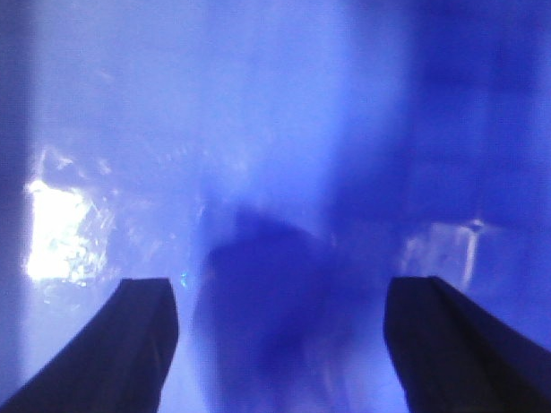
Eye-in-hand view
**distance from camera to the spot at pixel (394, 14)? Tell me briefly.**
Around 0.192 metres.

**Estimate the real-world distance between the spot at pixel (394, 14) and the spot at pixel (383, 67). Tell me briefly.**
Close to 0.023 metres.

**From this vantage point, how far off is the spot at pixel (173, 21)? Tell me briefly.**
That's 0.181 metres.

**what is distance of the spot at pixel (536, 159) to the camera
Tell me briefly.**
The depth is 0.208 metres.

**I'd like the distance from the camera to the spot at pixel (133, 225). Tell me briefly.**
Depth: 0.190 metres.

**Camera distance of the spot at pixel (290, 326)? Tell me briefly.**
Maybe 0.204 metres.

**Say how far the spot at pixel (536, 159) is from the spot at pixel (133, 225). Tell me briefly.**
They're about 0.185 metres apart.

